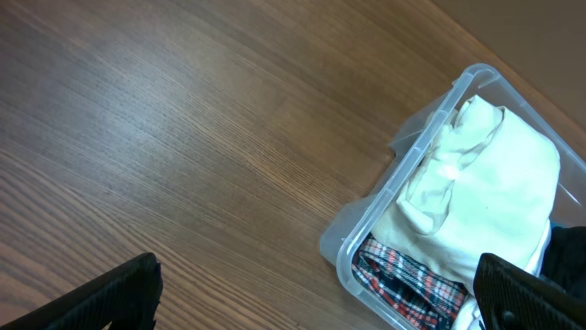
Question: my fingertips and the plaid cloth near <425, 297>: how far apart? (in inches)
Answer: About 11.9 inches straight-line.

